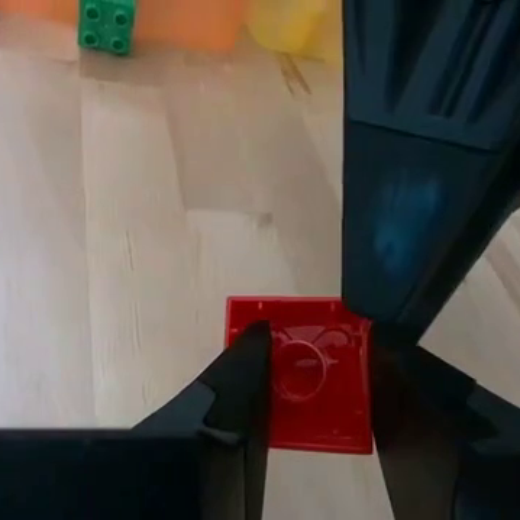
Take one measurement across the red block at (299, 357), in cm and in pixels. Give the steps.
Real size ≈ 3.2 cm
Opposite edges: (299, 297), (299, 449)
Size in the image = 449 - 297 = 152 px
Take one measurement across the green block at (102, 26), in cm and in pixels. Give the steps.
Real size ≈ 3.1 cm
Opposite edges: (78, 26), (132, 26)
Size in the image = 132 - 78 = 54 px
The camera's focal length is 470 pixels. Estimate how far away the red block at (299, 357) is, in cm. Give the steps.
Distance = focal length · real size / size in the image = 470 · 3.2 / 152 = 9.9 cm
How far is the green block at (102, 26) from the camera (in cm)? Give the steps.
Distance = focal length · real size / size in the image = 470 · 3.1 / 54 = 27.0 cm
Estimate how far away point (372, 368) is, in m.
0.091
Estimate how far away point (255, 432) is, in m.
0.074
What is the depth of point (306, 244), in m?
0.248
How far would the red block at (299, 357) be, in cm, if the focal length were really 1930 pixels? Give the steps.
Distance = focal length · real size / size in the image = 1930 · 3.2 / 152 = 40.6 cm
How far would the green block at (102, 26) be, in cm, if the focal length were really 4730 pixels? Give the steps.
Distance = focal length · real size / size in the image = 4730 · 3.1 / 54 = 271.5 cm
